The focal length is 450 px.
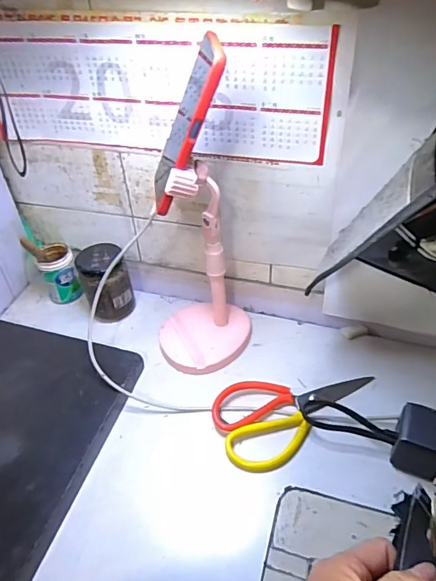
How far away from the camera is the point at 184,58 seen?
0.479m

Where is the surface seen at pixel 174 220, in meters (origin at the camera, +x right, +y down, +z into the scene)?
(-0.061, -0.098, 0.629)

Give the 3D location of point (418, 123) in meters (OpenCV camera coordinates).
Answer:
(0.194, -0.162, 0.435)

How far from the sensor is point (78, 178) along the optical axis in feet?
2.072

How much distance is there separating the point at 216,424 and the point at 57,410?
7.40 inches

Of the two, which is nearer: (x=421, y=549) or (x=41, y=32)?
(x=421, y=549)

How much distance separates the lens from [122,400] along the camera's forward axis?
1.803ft

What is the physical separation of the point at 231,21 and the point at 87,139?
239 millimetres

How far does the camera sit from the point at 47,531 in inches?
17.26

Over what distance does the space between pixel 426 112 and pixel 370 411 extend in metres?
0.313

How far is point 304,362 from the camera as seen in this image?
58.8 centimetres

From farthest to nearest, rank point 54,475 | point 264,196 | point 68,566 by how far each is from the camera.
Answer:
point 264,196, point 54,475, point 68,566

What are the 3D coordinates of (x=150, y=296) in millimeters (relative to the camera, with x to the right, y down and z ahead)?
(-106, 9, 700)

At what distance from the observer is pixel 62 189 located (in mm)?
652

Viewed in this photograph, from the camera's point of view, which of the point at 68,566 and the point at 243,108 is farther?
the point at 243,108

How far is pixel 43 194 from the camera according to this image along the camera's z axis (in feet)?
2.198

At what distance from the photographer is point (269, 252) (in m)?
0.613

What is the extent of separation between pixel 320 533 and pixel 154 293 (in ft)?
1.347

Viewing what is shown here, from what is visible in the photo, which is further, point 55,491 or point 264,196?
point 264,196

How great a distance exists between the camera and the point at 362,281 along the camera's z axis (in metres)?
0.569

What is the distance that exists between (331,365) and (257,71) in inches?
14.12

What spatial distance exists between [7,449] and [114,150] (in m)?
0.380

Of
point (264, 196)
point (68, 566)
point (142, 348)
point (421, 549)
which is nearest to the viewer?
point (421, 549)
